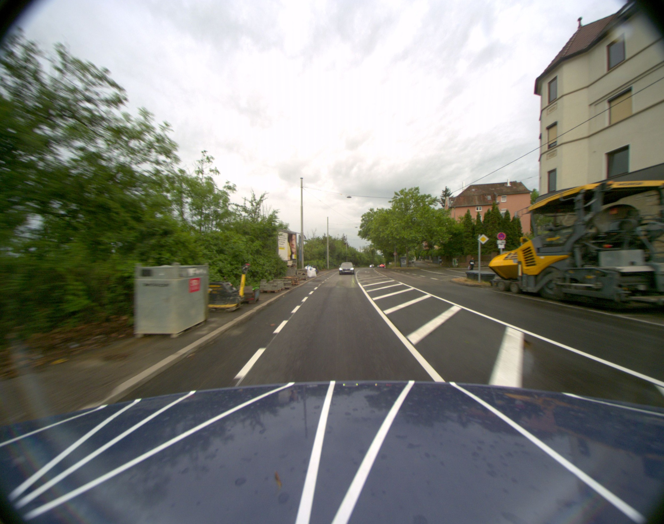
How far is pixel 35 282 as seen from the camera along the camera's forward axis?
3.86 meters

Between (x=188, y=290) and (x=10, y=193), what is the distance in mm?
3608

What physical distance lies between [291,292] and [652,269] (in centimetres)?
1256

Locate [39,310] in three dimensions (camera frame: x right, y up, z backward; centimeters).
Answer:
(-508, -79, -403)

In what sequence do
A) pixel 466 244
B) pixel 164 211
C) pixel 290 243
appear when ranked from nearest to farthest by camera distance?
pixel 164 211
pixel 290 243
pixel 466 244

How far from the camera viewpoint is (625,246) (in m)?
7.62

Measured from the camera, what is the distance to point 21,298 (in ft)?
12.0

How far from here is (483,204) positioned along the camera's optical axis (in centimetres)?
4782

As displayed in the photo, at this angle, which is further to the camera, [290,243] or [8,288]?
[290,243]

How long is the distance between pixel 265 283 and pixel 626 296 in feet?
40.2

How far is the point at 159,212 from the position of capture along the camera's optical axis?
7.16 m

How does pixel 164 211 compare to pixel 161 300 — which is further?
pixel 164 211

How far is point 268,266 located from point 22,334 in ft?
32.5

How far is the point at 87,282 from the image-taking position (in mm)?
4763

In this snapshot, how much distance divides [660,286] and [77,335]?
13547 mm

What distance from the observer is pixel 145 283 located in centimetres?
440

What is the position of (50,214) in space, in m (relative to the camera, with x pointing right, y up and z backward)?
(-6.61, 1.18, -5.46)

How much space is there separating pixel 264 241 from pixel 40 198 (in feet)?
33.3

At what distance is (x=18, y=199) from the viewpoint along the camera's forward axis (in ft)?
14.7

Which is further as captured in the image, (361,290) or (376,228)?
(376,228)

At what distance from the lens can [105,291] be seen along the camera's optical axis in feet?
16.3

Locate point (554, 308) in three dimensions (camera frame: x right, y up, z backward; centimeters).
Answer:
(730, -143, -767)

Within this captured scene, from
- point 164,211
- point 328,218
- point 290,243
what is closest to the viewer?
point 164,211
